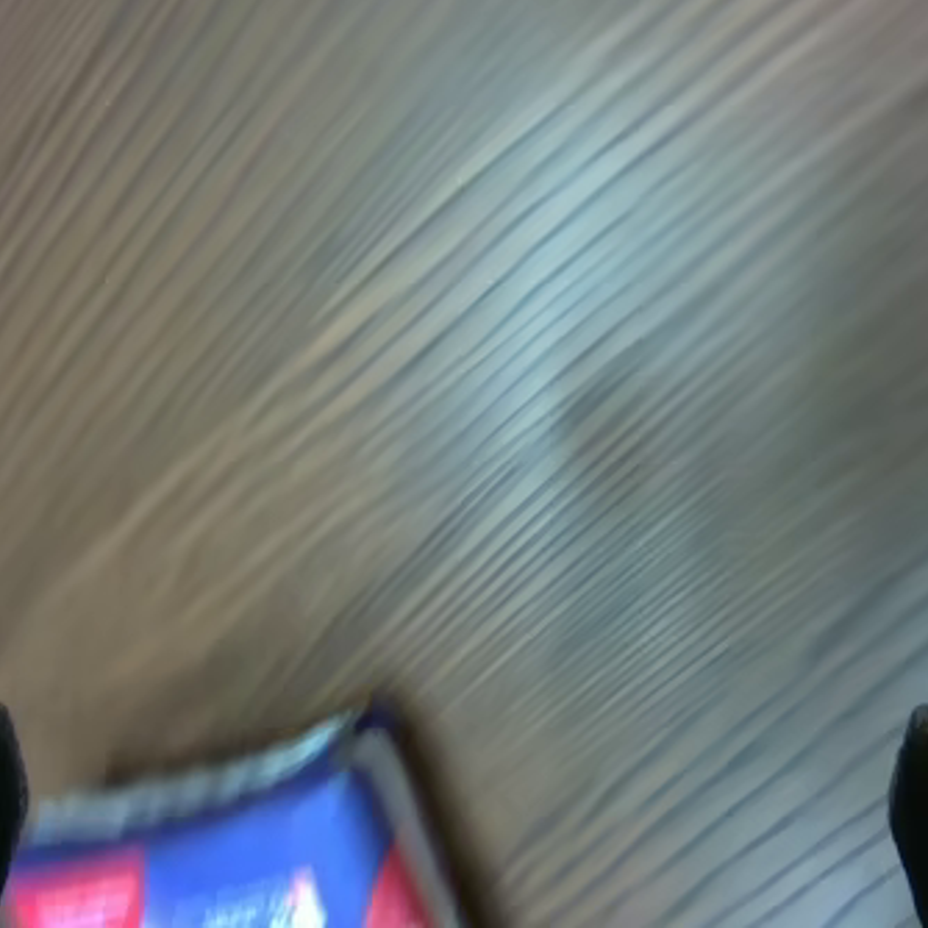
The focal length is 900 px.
How far is the purple packet at pixel (273, 840) from where the fingertips are (centimeters)?
approx. 18 cm
